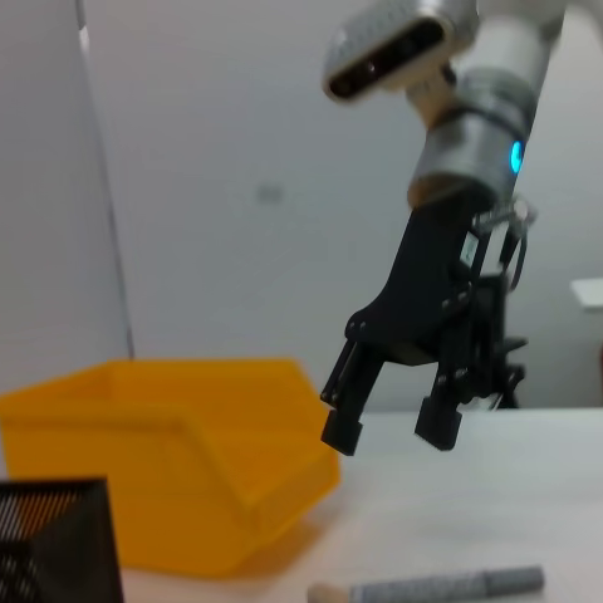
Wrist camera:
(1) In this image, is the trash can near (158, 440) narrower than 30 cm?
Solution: yes
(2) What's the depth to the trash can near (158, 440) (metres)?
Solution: 0.477 m
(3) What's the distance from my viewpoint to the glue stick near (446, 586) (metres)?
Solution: 0.433 m
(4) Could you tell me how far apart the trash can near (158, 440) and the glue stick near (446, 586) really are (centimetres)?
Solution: 19.0 cm
